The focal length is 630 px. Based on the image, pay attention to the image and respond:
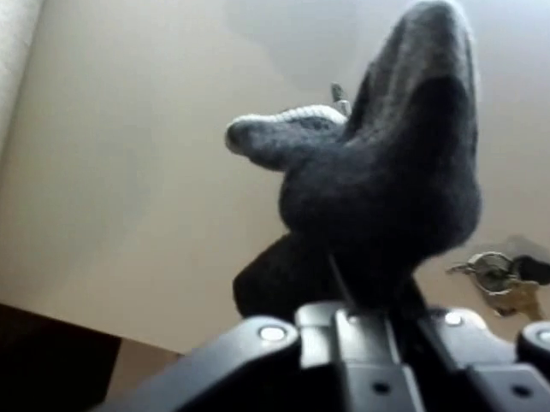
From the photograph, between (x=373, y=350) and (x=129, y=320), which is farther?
(x=129, y=320)

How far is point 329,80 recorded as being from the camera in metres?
0.401

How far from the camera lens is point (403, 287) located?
0.143m

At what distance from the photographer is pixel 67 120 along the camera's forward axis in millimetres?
390

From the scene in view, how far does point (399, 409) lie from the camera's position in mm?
92

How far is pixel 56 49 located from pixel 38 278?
14.3 centimetres

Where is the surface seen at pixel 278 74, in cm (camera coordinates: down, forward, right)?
(-8.3, 39.8, 0.2)

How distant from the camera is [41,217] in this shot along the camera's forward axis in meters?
0.389

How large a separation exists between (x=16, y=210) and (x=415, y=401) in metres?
0.347

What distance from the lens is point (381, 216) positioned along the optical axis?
0.133 meters

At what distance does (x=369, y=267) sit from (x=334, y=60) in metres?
0.283

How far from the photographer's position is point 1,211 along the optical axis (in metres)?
0.388

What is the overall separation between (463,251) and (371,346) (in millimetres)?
309

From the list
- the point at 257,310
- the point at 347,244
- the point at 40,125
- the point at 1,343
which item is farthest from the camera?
the point at 1,343

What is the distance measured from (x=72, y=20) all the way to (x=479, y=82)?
26.0 centimetres

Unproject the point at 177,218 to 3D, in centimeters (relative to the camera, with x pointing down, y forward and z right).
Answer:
(0.8, 39.4, -6.2)

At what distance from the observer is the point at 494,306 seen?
40.6 cm

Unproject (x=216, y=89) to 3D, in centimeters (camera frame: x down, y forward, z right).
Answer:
(-7.3, 39.6, -3.7)

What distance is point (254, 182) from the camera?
39.7cm

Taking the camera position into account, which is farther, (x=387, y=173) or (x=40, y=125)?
(x=40, y=125)

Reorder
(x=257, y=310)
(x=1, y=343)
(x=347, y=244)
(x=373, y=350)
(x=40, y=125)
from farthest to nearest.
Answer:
(x=1, y=343) > (x=40, y=125) > (x=257, y=310) > (x=347, y=244) > (x=373, y=350)

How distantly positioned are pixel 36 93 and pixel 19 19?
1.82 inches

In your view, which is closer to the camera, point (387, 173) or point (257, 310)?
point (387, 173)
